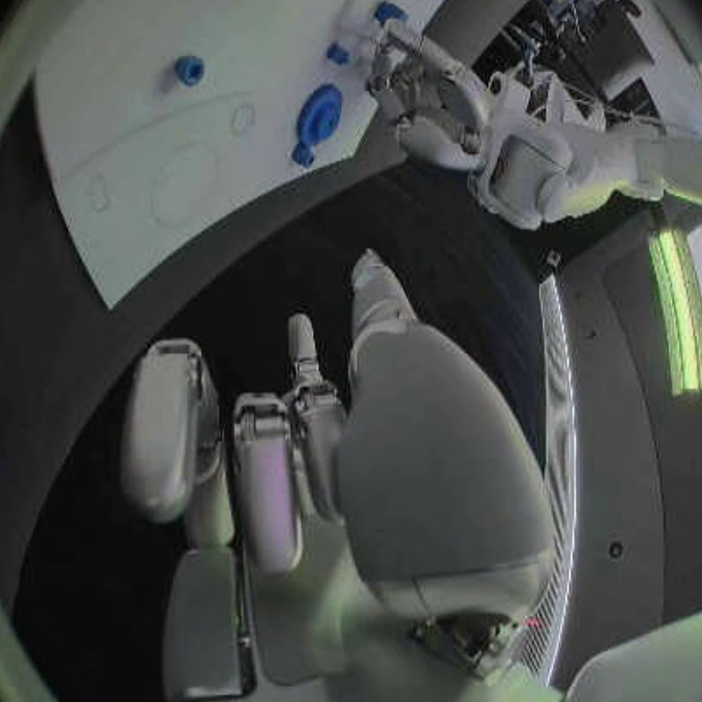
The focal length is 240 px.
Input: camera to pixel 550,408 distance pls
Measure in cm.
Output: 138 centimeters
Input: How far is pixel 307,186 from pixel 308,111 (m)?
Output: 0.15 meters
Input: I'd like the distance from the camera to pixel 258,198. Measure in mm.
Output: 258 millimeters
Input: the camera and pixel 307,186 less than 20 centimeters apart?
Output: No
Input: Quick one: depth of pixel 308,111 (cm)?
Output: 19 centimeters
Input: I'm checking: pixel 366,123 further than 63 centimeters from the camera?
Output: No
